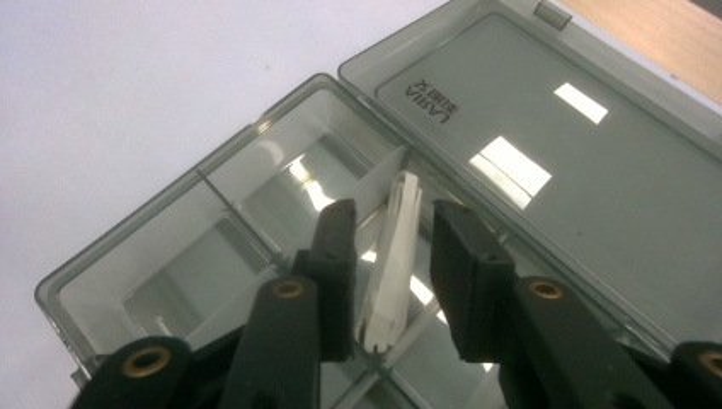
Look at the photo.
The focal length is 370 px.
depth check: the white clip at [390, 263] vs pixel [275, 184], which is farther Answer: pixel [275, 184]
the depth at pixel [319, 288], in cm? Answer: 7.3
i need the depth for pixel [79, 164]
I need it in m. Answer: 0.183
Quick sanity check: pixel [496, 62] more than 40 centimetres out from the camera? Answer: No
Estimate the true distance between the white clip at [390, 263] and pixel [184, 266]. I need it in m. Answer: 0.092
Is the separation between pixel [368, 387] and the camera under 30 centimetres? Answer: Yes
